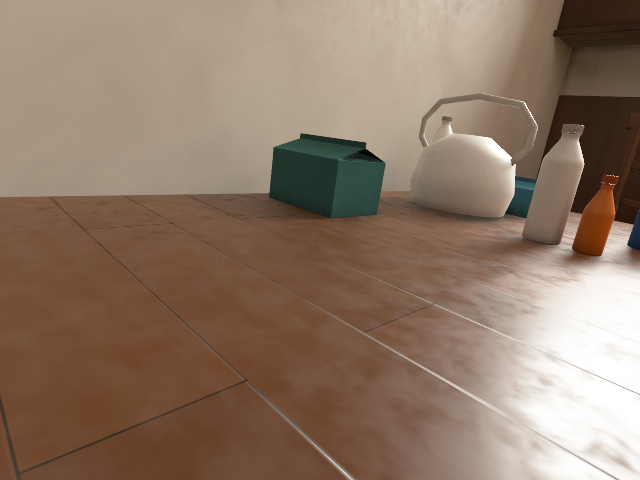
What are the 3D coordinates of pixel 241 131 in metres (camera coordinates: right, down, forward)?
(-0.244, -0.338, 1.209)

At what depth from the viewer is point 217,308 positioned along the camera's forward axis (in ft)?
1.326

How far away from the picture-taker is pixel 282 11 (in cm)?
119.1

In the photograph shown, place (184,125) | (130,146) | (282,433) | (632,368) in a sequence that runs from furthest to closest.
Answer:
(184,125)
(130,146)
(632,368)
(282,433)

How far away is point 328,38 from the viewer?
1.341 metres

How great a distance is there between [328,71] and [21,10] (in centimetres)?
88.0

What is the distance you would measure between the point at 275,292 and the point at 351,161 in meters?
0.516

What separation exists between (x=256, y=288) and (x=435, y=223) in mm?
674

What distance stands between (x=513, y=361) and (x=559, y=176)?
68.2 cm

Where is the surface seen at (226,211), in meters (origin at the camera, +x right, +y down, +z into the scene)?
(-0.202, -0.061, 0.837)

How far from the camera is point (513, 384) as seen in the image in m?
0.339

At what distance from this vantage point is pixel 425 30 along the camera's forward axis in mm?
1691

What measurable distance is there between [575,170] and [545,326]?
580 mm

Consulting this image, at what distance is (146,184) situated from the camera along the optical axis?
1.055 metres

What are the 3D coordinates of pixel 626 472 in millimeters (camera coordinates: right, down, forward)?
(202, 154, 257)

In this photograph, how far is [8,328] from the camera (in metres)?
0.322

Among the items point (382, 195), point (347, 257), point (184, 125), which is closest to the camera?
point (347, 257)

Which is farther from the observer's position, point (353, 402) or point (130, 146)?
point (130, 146)

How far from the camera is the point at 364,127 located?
1.594 metres

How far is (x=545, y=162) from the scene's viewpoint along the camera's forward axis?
91.7 centimetres

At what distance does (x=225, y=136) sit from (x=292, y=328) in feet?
3.035

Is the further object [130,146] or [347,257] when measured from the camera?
[130,146]

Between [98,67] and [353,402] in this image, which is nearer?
[353,402]
